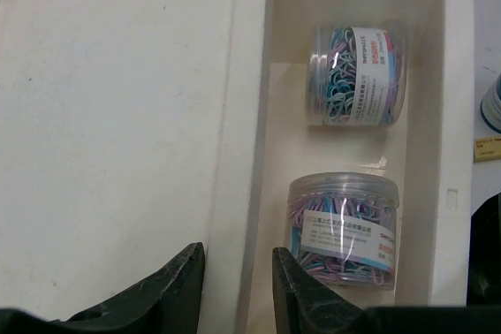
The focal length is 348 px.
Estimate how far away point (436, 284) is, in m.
0.147
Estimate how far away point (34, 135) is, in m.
0.183
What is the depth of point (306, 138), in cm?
22.6
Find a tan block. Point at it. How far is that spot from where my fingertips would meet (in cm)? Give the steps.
Where the fingertips would meet: pixel (239, 254), depth ≈ 14.9 cm
Tan block: pixel (492, 147), depth ≈ 35.3 cm
Ahead = object depth − fingertip depth = 35.3 − 14.9 = 20.4 cm
Right of the fingertips ≈ 25.4 cm
Down from the fingertips ≈ -8.7 cm
Total distance = √(ahead² + right² + down²) = √(20.4² + 25.4² + (-8.7)²) = 33.7 cm
